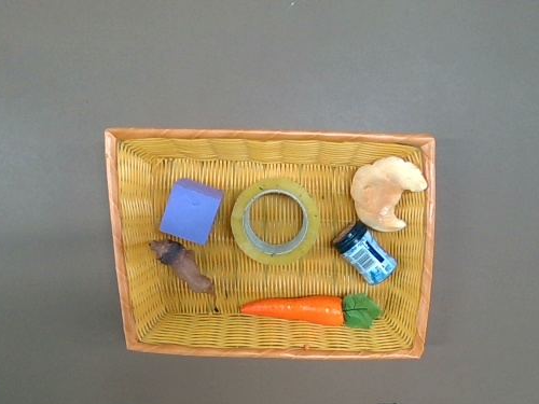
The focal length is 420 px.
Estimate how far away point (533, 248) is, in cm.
58.3
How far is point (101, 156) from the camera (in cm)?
56.2
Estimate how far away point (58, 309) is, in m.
0.607
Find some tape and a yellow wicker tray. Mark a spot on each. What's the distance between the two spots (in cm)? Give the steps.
Tape: pixel (263, 252), depth ≈ 53.5 cm
Yellow wicker tray: pixel (167, 318), depth ≈ 58.8 cm
Offset across the image ≈ 16.6 cm
Depth offset = 58.8 - 53.5 = 5.3 cm
Straight-line distance = sqrt(offset across the image^2 + depth offset^2) = sqrt(16.6^2 + 5.3^2) = 17.4 cm
